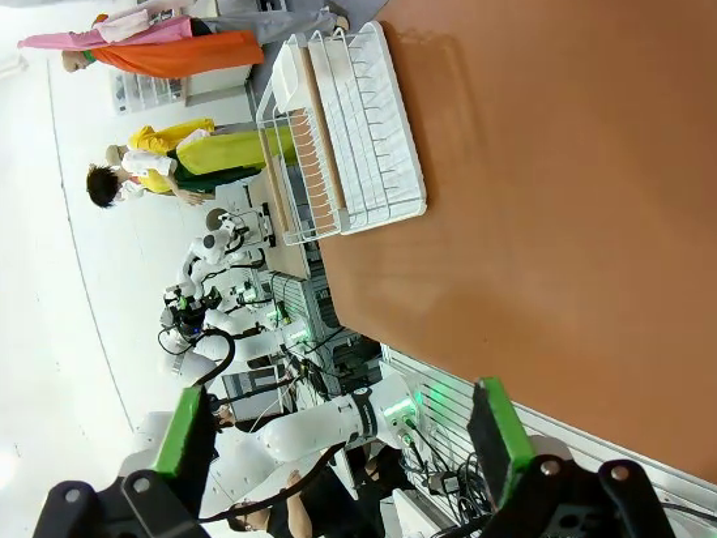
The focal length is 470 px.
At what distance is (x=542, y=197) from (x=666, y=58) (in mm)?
210

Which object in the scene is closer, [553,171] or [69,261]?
[553,171]

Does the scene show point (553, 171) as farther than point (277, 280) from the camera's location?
No

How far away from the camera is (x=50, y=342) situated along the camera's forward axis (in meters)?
4.318

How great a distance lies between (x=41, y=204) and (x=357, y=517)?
14.567ft

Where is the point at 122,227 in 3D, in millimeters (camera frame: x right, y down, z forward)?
(-2580, -462, 4746)

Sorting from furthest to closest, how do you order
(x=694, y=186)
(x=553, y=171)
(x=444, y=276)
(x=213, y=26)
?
(x=213, y=26), (x=444, y=276), (x=553, y=171), (x=694, y=186)

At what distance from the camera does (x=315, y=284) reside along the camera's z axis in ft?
7.363

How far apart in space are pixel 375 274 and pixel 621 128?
682 mm

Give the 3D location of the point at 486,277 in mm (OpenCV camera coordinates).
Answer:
(167, 11, 604)

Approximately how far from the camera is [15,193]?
414.6cm

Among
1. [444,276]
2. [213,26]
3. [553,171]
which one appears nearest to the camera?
[553,171]

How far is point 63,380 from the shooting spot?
4.368 metres

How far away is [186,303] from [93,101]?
15.438 feet

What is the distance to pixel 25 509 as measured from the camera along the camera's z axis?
3994 mm

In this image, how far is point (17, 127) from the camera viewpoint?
13.579 ft

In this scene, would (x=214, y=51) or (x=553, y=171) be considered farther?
(x=214, y=51)

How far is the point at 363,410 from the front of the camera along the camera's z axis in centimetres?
114.2

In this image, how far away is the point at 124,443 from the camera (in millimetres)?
4658

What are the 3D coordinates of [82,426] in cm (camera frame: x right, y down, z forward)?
(-305.1, 173.3, 444.4)

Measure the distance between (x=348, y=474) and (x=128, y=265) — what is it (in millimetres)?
3588

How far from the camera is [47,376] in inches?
168.55

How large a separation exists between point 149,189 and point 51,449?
3561mm
